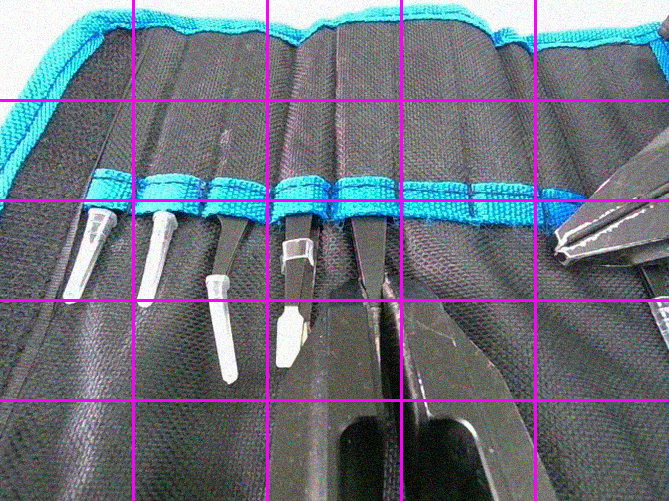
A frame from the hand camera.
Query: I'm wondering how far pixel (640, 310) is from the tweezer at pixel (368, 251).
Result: 0.07 metres.
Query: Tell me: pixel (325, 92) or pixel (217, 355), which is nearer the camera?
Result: Pixel (217, 355).
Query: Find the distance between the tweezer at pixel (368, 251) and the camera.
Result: 0.10 metres.
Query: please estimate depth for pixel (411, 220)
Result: 0.11 metres.
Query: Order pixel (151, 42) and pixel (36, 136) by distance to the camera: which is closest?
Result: Pixel (36, 136).
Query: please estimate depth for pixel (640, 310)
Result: 0.10 metres.
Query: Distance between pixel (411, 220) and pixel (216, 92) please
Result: 0.08 metres.
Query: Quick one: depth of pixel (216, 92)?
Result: 0.13 metres.
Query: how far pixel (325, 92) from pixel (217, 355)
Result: 0.09 metres.
